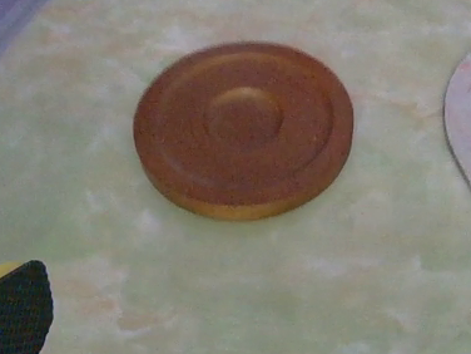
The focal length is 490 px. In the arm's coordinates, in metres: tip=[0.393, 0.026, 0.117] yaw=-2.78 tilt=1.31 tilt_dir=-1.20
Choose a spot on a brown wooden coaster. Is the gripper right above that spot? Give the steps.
Brown wooden coaster: pixel (243, 129)
Where the gripper would land: below the image
Error right in the image ≈ -0.023 m
Error up in the image ≈ 0.118 m
Image right, in the arm's axes = (cos(yaw), sin(yaw)) = (cos(-2.78), sin(-2.78)) = (-0.935, -0.354)
Image up, in the arm's axes = (-sin(yaw), cos(yaw)) = (0.354, -0.935)
Move = error right × image right + error up × image up = -0.023 × (-0.935, -0.354) + 0.118 × (0.354, -0.935) = (0.063, -0.102) m
Target = tip + move = (0.393, 0.026) + (0.063, -0.102) = (0.456, -0.076) m
Length of the move = √(0.063² + (-0.102)²) = 0.120 m
Lined up (within 0.02 m)? 0.120 ≥ 0.02, so no
